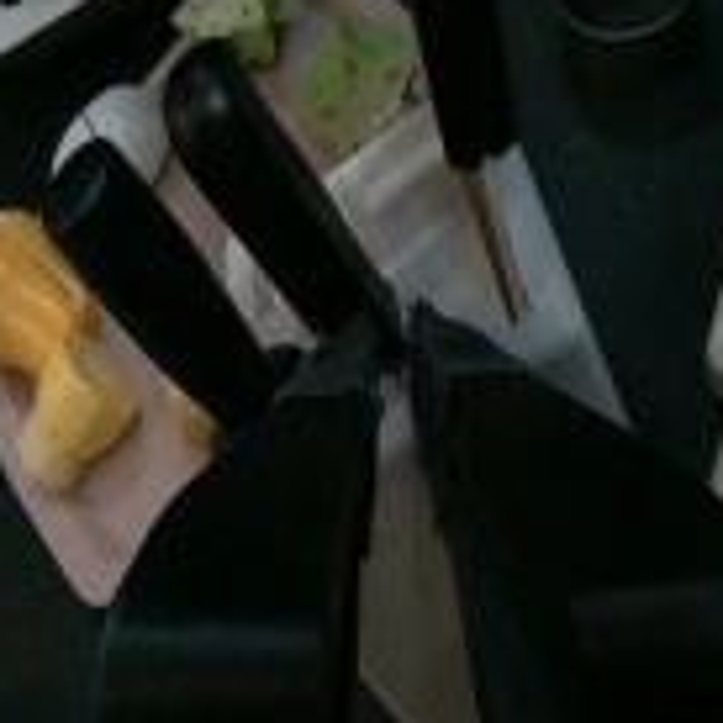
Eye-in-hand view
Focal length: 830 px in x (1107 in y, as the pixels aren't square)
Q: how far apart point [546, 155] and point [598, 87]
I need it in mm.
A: That's roughly 29 millimeters.
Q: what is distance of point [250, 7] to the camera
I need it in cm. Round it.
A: It's about 35 centimeters away.
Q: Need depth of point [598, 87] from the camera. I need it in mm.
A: It's about 321 millimeters away.
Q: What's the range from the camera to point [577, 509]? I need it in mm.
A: Approximately 86 millimeters.
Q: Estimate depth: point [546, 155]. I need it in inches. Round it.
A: It's about 13 inches away.
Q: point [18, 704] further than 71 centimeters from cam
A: no
